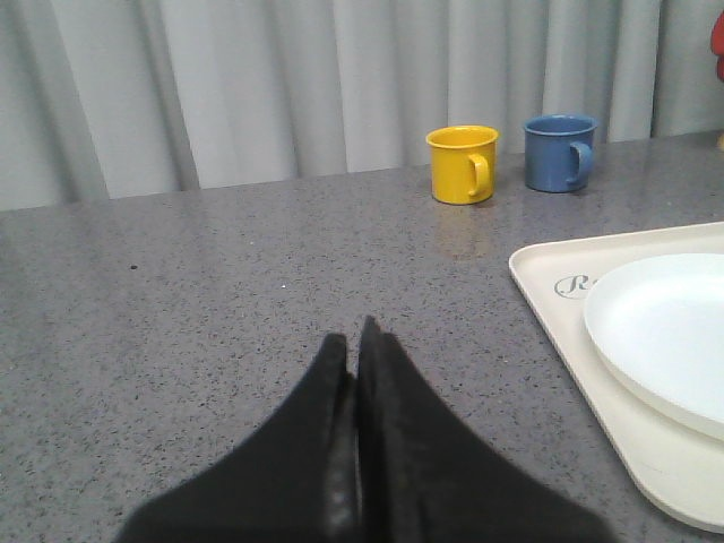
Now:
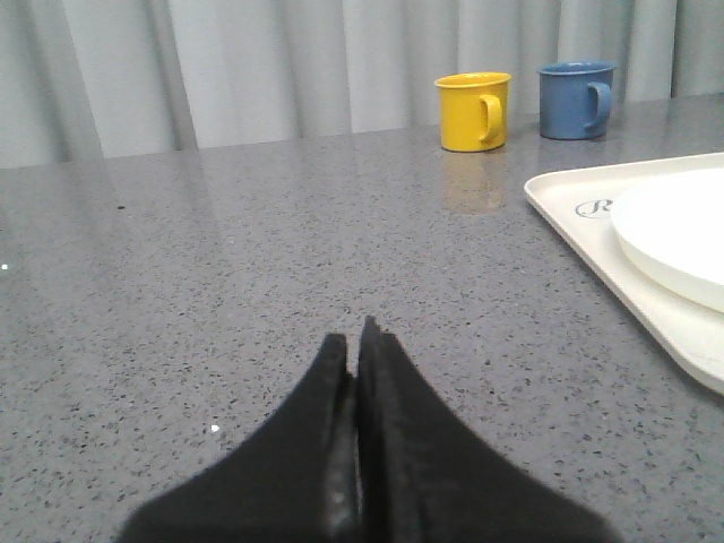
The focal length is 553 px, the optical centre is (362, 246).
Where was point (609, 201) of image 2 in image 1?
[585, 278]
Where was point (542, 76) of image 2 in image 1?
[527, 133]
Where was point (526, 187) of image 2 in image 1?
[510, 262]
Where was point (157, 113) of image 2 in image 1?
[160, 156]
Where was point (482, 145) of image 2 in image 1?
[471, 199]
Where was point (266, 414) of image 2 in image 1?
hidden
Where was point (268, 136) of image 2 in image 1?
[267, 176]
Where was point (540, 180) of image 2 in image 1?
[523, 252]
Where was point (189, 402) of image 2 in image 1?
hidden
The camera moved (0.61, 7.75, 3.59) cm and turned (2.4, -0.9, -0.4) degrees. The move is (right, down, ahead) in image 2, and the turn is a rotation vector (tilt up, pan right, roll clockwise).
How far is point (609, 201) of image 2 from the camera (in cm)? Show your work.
Match in image 1: (585, 278)
Lens distortion: small
With the camera's turn undone = (585, 278) rotated by (-2.4, 0.9, 0.4) degrees = (596, 303)
Disparity in y = 303 − 201 = 102 px
Pixels from centre = 303 − 246 = 57 px
Depth = (focal length × move down − pixels from centre × move ahead) ÷ disparity = (553 × 7.75 − 57 × 3.59) ÷ 102 = (4285.75 − 204.63) ÷ 102 = 4081.12 ÷ 102 = 40.0 cm
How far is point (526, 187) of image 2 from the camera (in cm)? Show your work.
Match in image 1: (510, 262)
Lens distortion: small
With the camera's turn undone = (510, 262) rotated by (-2.4, 0.9, 0.4) degrees = (519, 286)
Disparity in y = 286 − 187 = 99 px
Pixels from centre = 286 − 246 = 40 px
Depth = (focal length × move down − pixels from centre × move ahead) ÷ disparity = (553 × 7.75 − 40 × 3.59) ÷ 99 = (4285.75 − 143.6) ÷ 99 = 4142.15 ÷ 99 = 41.8 cm
